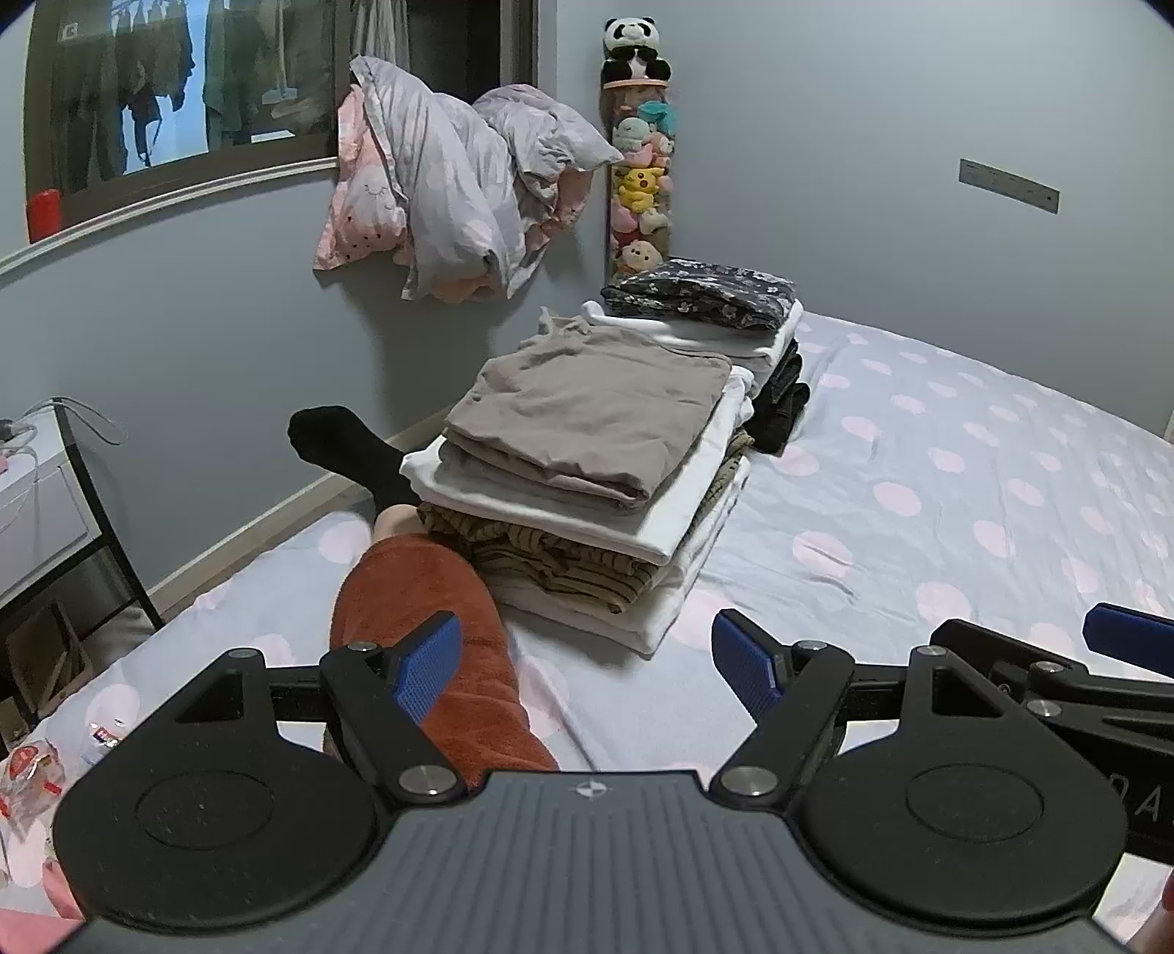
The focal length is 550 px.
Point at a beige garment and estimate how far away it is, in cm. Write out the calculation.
Pixel: (588, 409)
Edges: (478, 377), (696, 438)
Span in the image = √((696 - 478)² + (438 - 377)²) = 226 px
Physical span ≈ 20.3 cm
Depth = focal length · physical span / span in the image = 550 · 20.3 / 226 = 49.4 cm
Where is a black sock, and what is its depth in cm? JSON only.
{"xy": [332, 439], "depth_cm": 58.3}
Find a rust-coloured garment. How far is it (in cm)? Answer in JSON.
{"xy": [409, 577], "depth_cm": 43.3}
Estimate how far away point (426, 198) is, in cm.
113.6
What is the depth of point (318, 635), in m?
0.462
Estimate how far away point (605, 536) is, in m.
0.410
